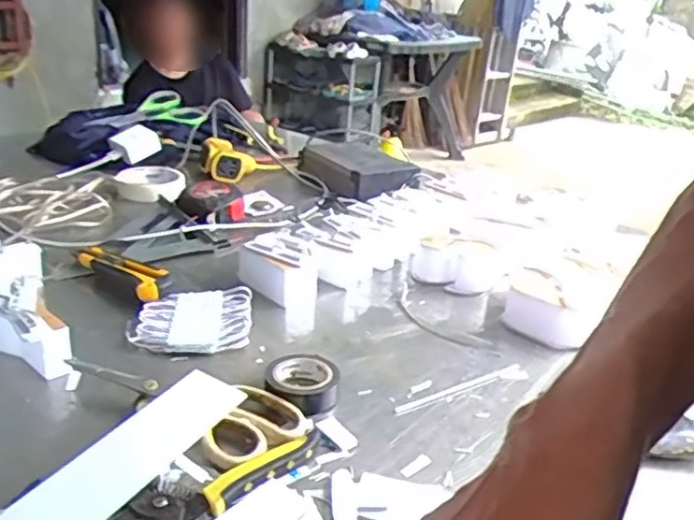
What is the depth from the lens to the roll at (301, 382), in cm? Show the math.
Edges: (263, 382), (339, 382)
Physical span parallel to the image plane ~ 6.1 cm
Apparent span = 339 - 263 = 76 px
Focal length ~ 690 px
Depth = focal length * physical span / apparent span = 690 * 6.1 / 76 = 55.4 cm
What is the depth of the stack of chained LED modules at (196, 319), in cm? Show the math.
Edges: (125, 332), (251, 317)
Physical span parallel to the image plane ~ 11.8 cm
Apparent span = sqrt((251 - 125)**2 + (332 - 317)**2) = 127 px
Depth = focal length * physical span / apparent span = 690 * 11.8 / 127 = 64.1 cm
